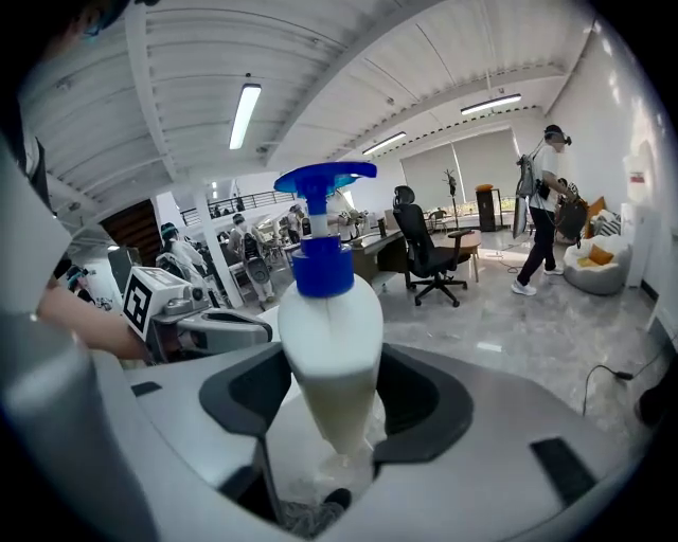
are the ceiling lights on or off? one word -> on
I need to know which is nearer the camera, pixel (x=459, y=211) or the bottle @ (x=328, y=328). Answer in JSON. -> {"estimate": "bottle @ (x=328, y=328)"}
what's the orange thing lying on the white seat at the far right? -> an orange cushion
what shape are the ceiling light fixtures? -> long, thin rectangles
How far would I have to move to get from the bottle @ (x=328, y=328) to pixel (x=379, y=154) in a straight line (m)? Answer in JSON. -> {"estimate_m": 6.29}
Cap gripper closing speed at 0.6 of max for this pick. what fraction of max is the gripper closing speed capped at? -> The gripper closing speed is capped at 0.6 of max.
